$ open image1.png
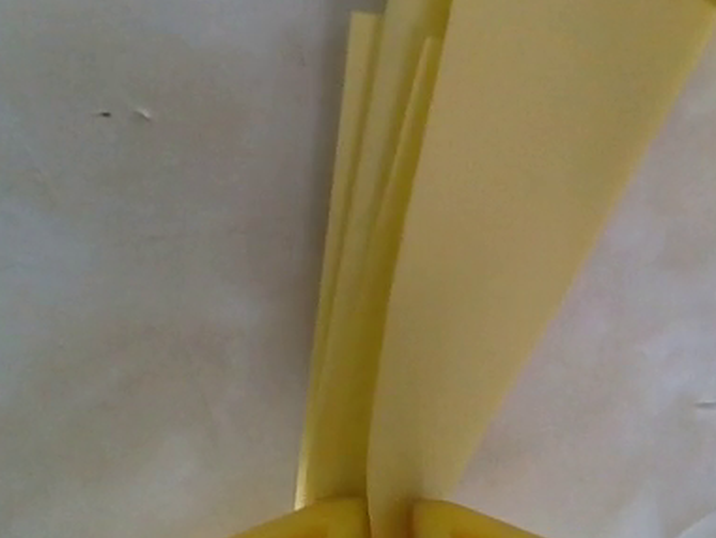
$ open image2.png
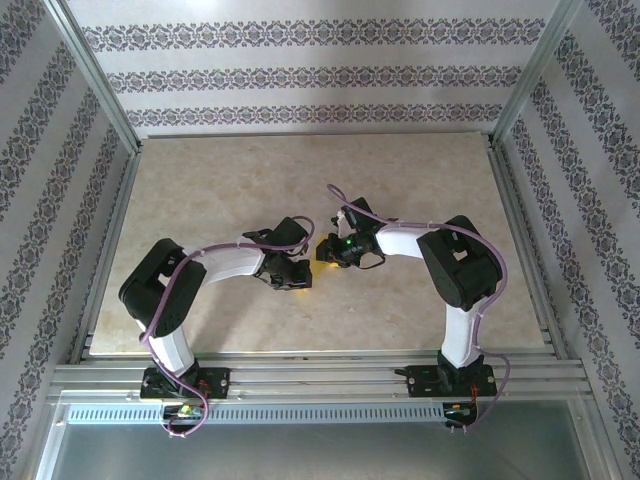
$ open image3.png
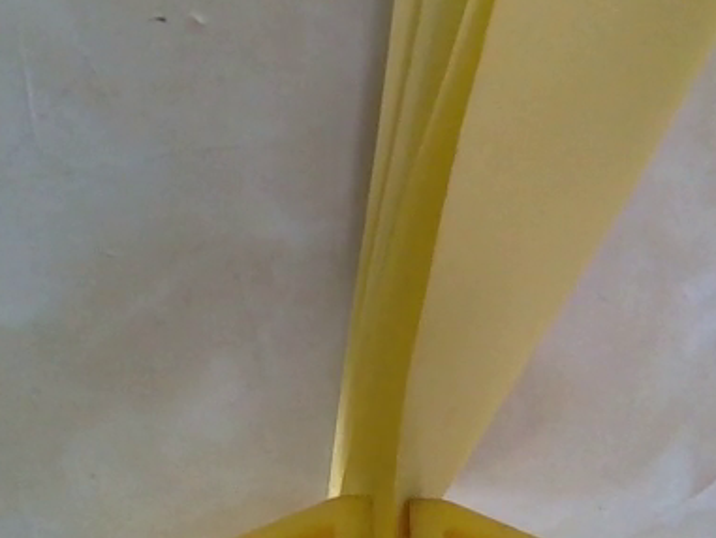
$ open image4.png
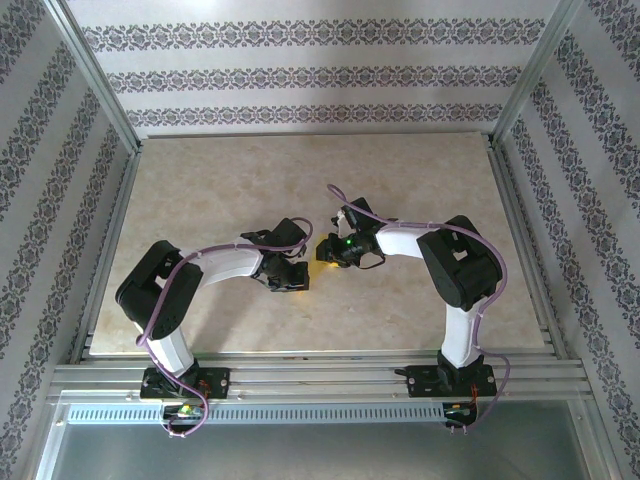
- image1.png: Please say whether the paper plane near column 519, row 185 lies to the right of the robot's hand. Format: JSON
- {"answer": true}
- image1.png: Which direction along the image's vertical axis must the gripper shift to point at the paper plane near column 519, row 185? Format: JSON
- {"answer": "up"}
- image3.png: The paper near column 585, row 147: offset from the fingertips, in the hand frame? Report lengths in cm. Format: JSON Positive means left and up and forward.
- {"left_cm": -2, "up_cm": 5, "forward_cm": 2}
